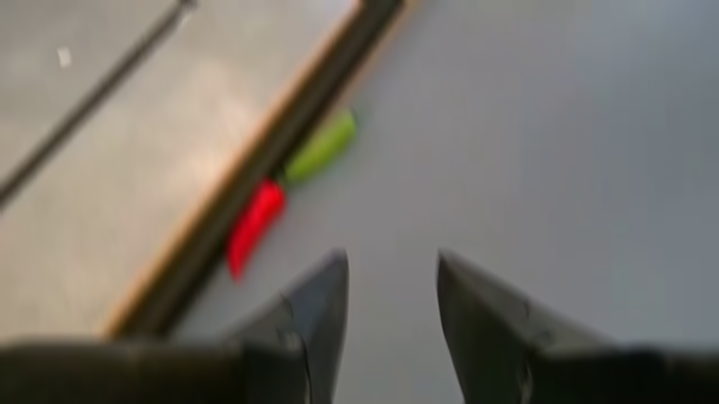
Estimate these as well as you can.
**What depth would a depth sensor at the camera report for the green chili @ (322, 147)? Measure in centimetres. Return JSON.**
{"estimate_cm": 21.3}

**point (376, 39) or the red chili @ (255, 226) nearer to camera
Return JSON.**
{"estimate": "red chili @ (255, 226)"}

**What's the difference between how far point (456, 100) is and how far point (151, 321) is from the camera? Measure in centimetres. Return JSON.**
{"estimate_cm": 5.2}

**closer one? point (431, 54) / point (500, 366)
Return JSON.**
{"estimate": "point (500, 366)"}

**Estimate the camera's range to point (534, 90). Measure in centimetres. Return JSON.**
{"estimate_cm": 23.2}

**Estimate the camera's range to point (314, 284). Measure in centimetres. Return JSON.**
{"estimate_cm": 8.0}

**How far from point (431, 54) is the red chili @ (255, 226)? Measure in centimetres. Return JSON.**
{"estimate_cm": 16.4}

